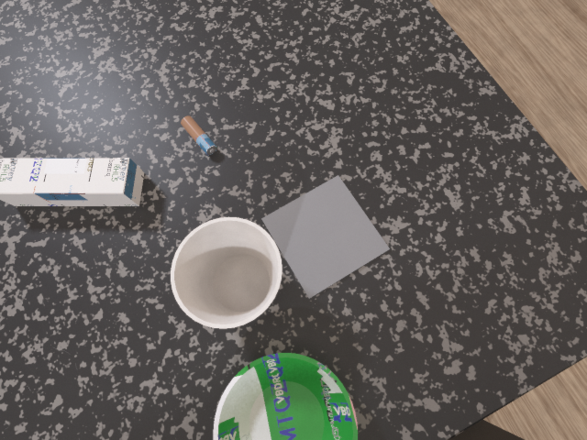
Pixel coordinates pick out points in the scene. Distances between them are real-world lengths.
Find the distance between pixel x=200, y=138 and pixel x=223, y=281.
15.8 cm

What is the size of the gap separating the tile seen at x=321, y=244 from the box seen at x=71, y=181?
13.3 cm

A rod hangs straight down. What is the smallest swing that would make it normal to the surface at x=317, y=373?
53 degrees

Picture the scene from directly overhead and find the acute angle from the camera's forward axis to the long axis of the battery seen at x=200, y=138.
35 degrees

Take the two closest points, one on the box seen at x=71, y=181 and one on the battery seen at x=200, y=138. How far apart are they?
6.5 cm

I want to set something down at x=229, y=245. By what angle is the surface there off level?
80 degrees

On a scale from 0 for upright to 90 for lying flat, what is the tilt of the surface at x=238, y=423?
45 degrees

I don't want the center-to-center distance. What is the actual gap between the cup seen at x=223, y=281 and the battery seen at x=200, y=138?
11.3 cm

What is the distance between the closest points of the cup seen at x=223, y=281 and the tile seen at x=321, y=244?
1.7 cm

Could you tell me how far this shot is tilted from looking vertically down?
18 degrees

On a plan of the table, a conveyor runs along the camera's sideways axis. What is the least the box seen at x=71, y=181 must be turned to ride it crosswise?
85 degrees

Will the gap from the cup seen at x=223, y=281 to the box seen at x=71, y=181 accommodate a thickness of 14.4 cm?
No

